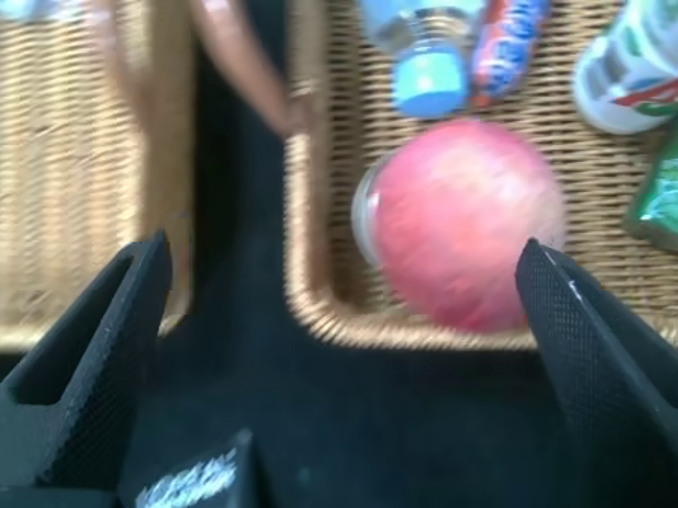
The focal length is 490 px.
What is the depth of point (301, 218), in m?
0.198
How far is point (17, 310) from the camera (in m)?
0.283
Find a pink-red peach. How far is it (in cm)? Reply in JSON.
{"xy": [462, 219], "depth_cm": 15.5}
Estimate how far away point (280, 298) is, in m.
0.266
